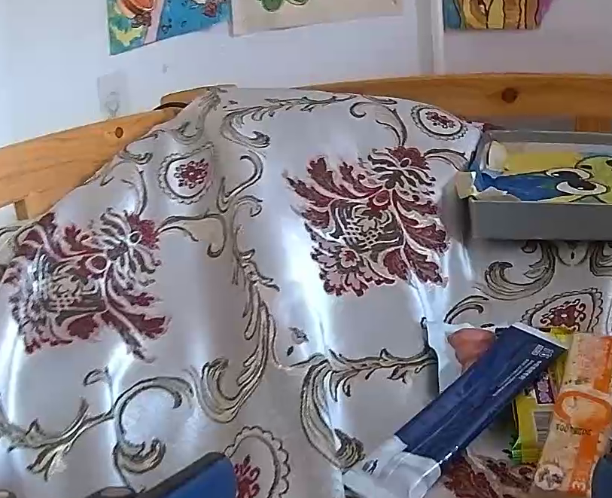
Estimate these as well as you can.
does the camera sit more than 0.6 meters from point (x=284, y=349)
=> No.
does the camera sit more than 0.2 meters from point (x=209, y=394)
=> Yes.
does the camera sit more than 0.2 meters from point (x=306, y=493)
=> Yes.
does the camera sit more than 0.17 meters from point (x=197, y=365)
=> Yes.
does the camera sit more than 0.2 meters from point (x=360, y=326)
=> Yes.
does the camera sit more than 0.26 meters from point (x=549, y=312)
=> Yes.
I'm wondering how far point (x=209, y=394) is from point (x=359, y=481). Roughly is fine.
=> 0.12 meters.
What distance is point (x=359, y=481) from the camera at? Roughly is fine.
=> 0.28 meters.
